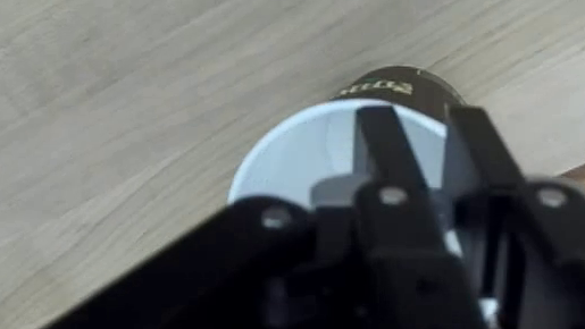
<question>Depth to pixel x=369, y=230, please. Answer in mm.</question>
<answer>119 millimeters</answer>
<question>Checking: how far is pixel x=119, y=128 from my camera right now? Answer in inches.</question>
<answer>15.2 inches</answer>
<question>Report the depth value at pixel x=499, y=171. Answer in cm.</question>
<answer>14.2 centimeters</answer>
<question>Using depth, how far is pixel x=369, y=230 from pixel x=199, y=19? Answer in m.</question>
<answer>0.257 meters</answer>
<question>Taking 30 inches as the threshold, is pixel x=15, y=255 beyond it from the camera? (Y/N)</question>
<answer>N</answer>
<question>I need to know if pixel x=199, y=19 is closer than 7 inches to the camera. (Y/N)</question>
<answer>N</answer>
